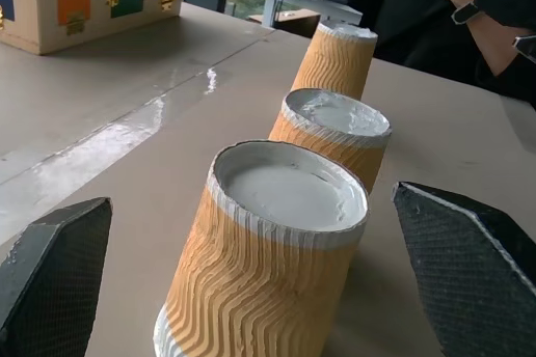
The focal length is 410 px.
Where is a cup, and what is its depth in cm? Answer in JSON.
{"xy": [262, 282], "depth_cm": 12.5}
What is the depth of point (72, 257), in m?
0.077
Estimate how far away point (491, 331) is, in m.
0.067
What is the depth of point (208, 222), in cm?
13.2
